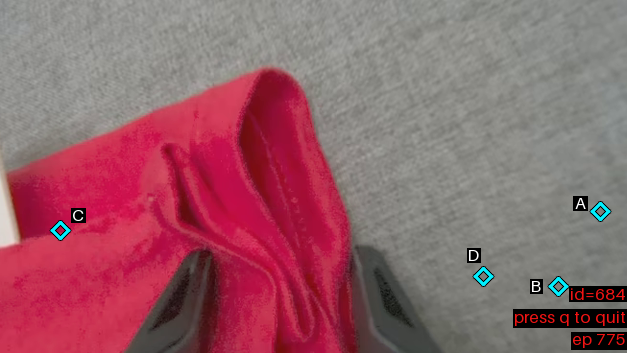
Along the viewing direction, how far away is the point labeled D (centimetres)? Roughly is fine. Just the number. 8
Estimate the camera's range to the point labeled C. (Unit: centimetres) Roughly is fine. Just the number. 11
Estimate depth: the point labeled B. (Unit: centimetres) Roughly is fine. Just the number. 8
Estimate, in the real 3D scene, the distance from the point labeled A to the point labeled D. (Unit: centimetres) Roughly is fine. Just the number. 2
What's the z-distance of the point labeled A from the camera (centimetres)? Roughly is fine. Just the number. 8
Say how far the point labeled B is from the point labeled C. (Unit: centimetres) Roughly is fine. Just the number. 11
